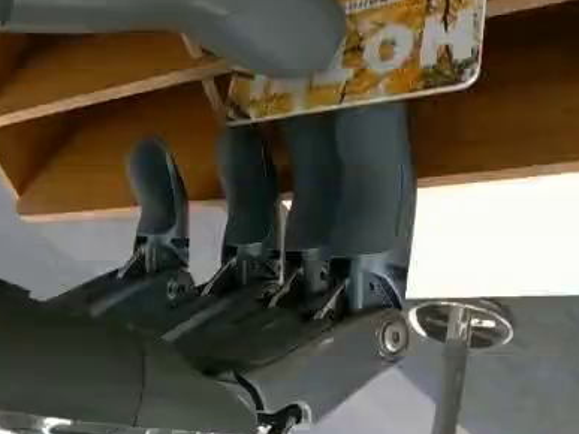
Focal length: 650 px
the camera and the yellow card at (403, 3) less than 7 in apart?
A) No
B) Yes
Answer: B
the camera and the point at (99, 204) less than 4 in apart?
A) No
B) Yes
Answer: A
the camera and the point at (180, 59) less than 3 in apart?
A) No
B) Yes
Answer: A
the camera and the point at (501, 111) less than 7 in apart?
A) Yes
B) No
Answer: A
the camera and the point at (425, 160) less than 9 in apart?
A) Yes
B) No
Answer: A
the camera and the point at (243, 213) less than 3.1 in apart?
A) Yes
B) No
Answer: B
